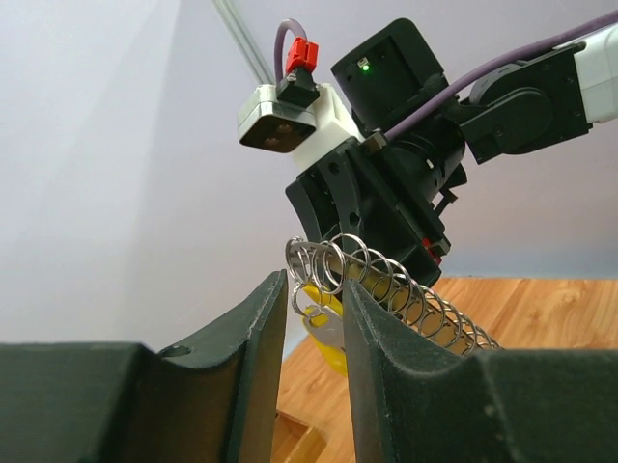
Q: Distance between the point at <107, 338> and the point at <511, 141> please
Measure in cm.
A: 75 centimeters
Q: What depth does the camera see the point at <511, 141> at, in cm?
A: 25 centimeters
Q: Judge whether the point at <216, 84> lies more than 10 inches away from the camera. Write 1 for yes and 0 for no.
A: 1
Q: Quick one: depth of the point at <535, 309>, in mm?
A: 643 millimeters
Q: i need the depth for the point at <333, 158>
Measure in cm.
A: 23 centimeters
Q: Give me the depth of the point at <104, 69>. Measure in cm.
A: 75 centimeters
